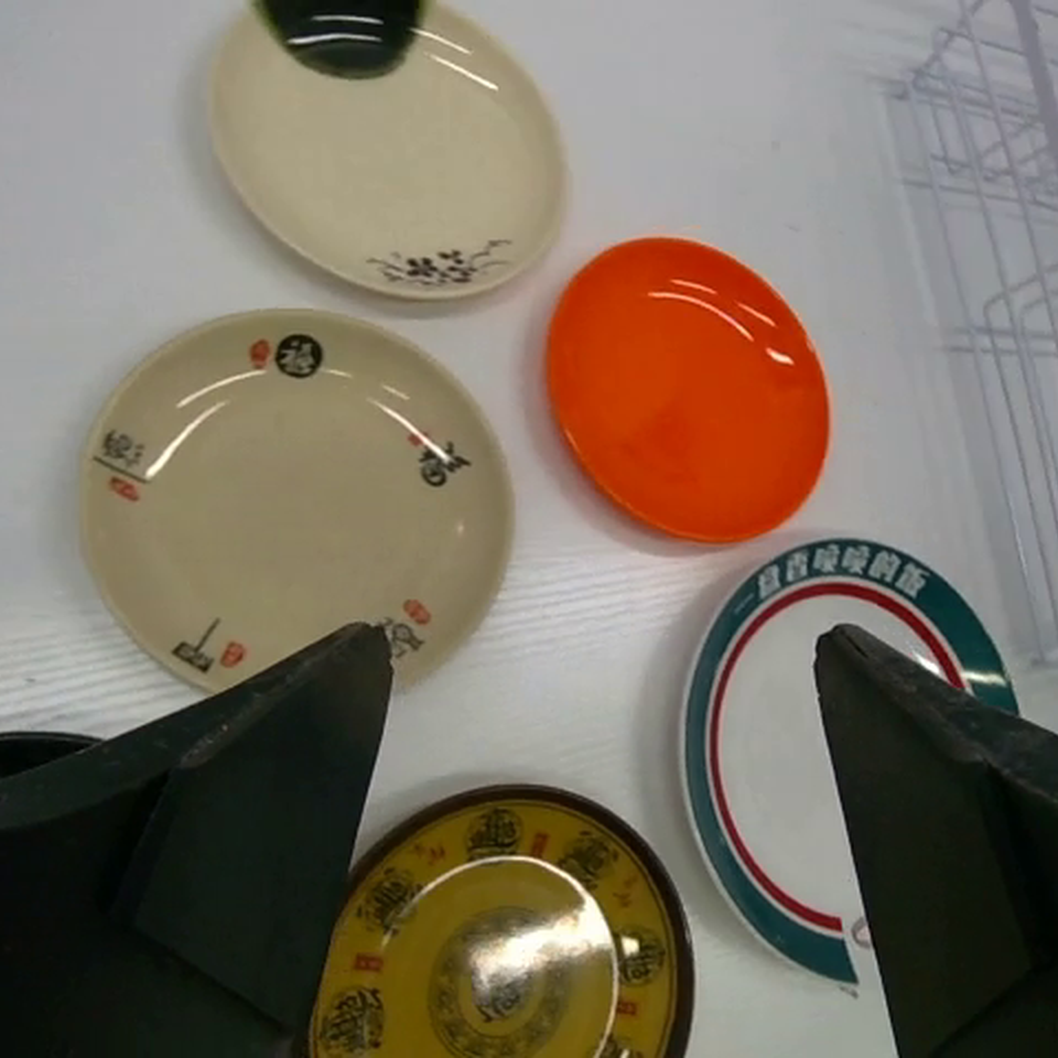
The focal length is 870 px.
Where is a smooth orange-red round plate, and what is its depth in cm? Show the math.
Position in the image: (686, 384)
Edges: (575, 277), (801, 503)
Span in the image = sqrt((801 - 575)**2 + (503 - 277)**2) = 320 px
Physical span ~ 15.0 cm
Distance from the camera = focal length * physical span / span in the image = 870 * 15.0 / 320 = 40.8 cm
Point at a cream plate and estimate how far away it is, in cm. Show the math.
Position in the image: (294, 479)
Edges: (81, 504), (509, 493)
Span in the image = sqrt((509 - 81)**2 + (504 - 493)**2) = 428 px
Physical span ~ 15.1 cm
Distance from the camera = focal length * physical span / span in the image = 870 * 15.1 / 428 = 30.7 cm
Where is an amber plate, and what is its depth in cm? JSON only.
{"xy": [510, 926], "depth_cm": 32.4}
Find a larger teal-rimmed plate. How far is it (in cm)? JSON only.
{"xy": [759, 787], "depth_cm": 38.4}
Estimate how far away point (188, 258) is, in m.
0.33
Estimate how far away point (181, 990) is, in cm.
8.1
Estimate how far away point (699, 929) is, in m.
0.36
